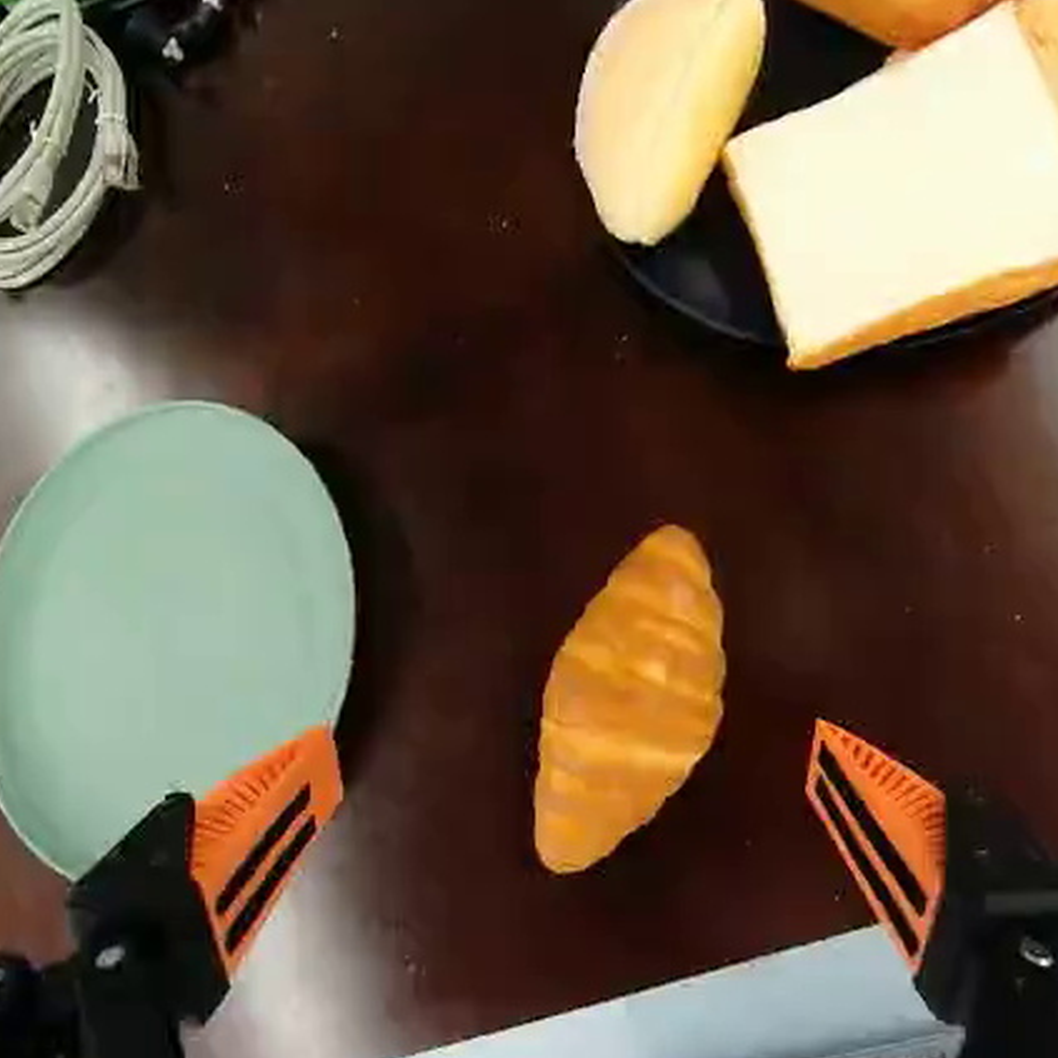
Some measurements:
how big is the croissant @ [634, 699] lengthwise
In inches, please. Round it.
About 5 inches
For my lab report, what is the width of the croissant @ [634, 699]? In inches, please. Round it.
About 3 inches
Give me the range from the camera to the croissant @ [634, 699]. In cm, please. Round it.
About 21 centimeters
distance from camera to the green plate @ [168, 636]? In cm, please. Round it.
About 32 centimeters
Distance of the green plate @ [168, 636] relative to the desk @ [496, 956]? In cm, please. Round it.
About 24 centimeters
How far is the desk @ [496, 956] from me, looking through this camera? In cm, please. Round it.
About 26 centimeters
